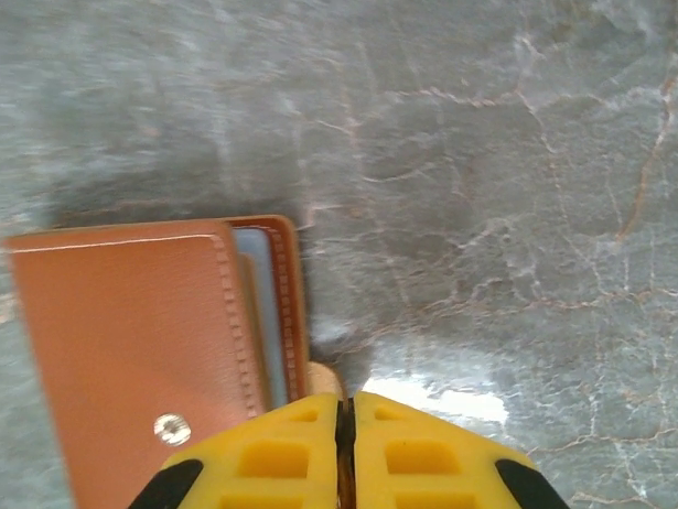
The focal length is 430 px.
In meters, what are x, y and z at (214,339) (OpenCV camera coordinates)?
(-0.029, 0.020, 0.101)

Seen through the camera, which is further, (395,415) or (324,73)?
(324,73)

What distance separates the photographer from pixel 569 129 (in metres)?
0.100

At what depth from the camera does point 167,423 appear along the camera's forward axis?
4.37 inches

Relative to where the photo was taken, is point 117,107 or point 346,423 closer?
point 346,423

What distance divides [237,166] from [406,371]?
7.3 cm

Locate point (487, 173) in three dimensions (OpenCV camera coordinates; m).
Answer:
(0.037, -0.020, 0.105)

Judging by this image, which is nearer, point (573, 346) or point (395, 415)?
point (395, 415)

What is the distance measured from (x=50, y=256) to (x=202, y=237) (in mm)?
44

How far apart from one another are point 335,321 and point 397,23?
0.078m

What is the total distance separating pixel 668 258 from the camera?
10.2 centimetres

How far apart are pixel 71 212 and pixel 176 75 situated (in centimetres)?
5.3

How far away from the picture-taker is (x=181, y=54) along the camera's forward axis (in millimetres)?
111

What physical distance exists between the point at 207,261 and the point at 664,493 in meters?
0.136

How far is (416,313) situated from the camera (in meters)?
0.117

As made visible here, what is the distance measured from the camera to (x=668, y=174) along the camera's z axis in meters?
0.098

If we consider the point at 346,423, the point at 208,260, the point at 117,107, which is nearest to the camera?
the point at 346,423

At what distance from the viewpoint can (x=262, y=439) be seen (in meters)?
0.070

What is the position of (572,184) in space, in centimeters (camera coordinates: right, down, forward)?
(5.6, -1.7, 10.2)

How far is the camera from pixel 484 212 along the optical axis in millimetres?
107

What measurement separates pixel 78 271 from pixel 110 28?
6.4 centimetres

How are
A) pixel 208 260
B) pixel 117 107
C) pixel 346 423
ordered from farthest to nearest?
pixel 117 107, pixel 208 260, pixel 346 423

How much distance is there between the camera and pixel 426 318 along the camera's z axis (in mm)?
116
